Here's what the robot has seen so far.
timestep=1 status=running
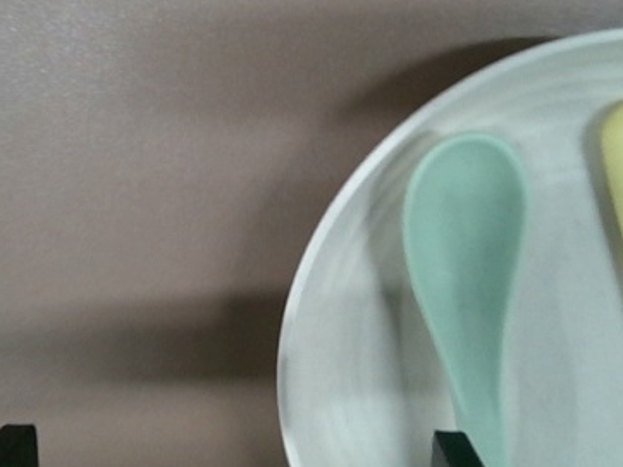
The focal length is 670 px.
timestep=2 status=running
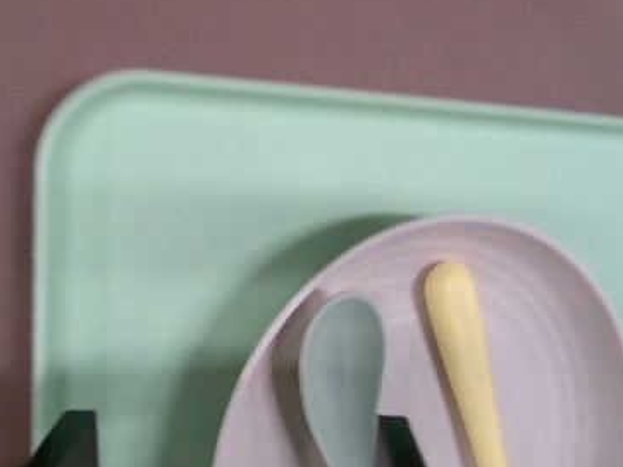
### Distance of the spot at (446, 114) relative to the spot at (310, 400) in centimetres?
About 12.9 cm apart.

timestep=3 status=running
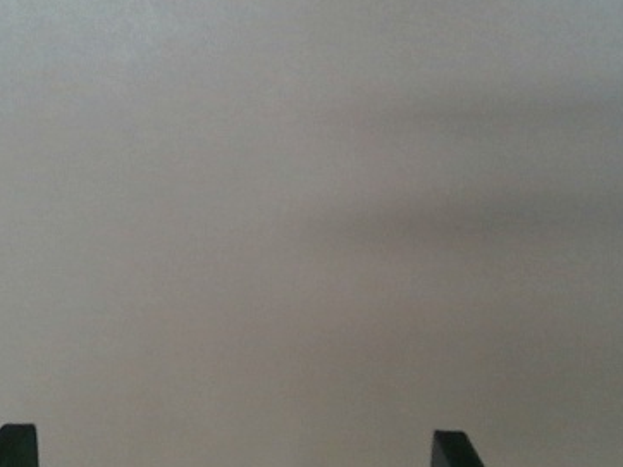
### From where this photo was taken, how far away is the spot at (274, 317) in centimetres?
That's 66.4 cm.

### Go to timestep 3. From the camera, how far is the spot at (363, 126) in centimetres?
Roughly 61.5 cm.

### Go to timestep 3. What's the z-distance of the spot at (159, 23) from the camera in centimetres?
About 58.7 cm from the camera.

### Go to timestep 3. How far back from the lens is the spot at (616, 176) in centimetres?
63.2 cm, roughly.

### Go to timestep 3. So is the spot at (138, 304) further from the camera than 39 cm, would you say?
yes

